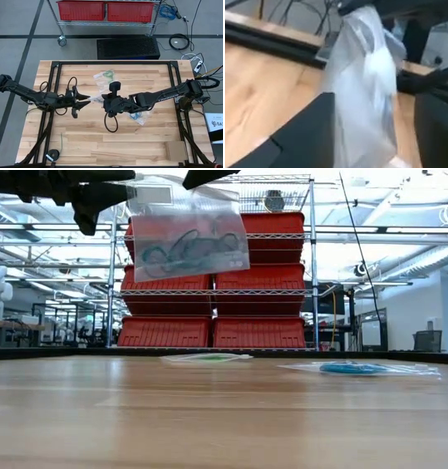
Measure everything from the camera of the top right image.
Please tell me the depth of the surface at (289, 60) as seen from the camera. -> Roughly 72.0 cm from the viewpoint.
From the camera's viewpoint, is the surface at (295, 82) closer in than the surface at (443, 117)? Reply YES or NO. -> NO.
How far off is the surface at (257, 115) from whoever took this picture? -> Looks like 52.9 cm.
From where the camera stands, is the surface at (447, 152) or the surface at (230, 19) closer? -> The surface at (447, 152), I think.
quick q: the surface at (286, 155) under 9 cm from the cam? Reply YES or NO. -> YES.
